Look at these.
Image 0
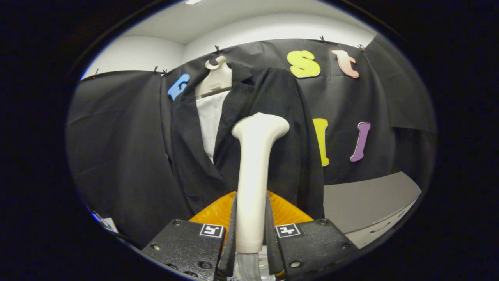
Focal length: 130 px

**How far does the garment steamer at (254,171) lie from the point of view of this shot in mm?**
130 mm.

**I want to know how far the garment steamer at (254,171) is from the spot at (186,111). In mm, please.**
287 mm.

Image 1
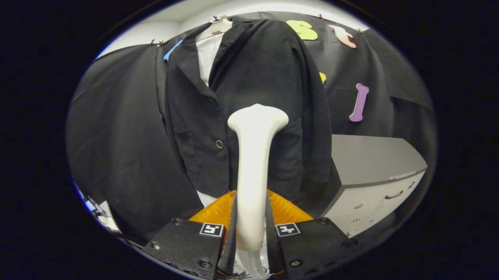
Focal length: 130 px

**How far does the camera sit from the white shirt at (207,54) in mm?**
233 mm.

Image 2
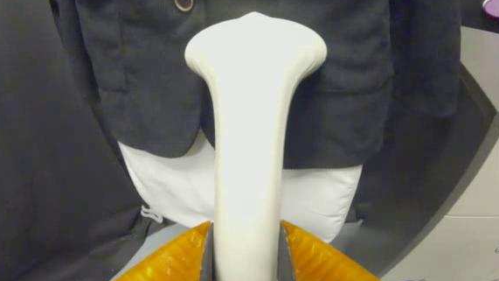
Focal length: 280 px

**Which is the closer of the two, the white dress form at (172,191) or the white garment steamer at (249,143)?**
The white garment steamer.

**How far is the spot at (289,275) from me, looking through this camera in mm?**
94 mm.

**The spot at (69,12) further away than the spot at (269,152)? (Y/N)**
Y.

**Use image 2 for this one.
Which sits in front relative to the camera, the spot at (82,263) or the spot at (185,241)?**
The spot at (185,241).

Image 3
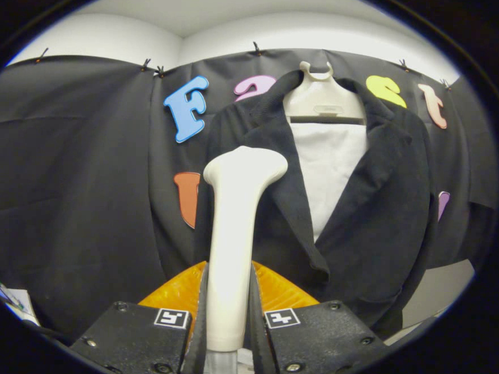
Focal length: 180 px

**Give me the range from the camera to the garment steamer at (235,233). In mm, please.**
129 mm.

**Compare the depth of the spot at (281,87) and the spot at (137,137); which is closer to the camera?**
The spot at (281,87).

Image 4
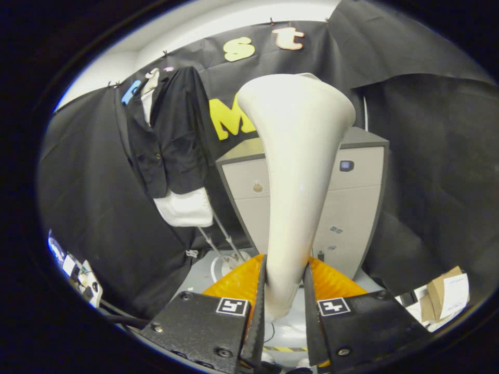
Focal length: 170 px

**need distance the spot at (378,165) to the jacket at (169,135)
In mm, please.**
742 mm.

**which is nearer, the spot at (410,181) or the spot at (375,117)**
The spot at (410,181).

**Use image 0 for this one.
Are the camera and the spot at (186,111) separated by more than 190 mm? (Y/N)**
Y.

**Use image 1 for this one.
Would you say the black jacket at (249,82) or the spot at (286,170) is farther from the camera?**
The spot at (286,170).

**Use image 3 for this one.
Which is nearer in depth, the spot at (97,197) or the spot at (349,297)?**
The spot at (349,297).

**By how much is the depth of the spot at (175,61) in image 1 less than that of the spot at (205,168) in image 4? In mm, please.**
395 mm.

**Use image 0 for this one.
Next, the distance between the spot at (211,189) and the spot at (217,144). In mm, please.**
147 mm.

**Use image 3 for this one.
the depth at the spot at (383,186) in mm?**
195 mm.

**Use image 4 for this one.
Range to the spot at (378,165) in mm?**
378 mm.

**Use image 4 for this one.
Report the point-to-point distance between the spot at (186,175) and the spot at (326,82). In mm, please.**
926 mm.

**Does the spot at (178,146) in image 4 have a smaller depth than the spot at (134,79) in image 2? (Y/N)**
N.

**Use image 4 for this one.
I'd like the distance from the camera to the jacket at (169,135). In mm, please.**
577 mm.

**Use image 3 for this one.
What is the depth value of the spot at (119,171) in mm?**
649 mm.

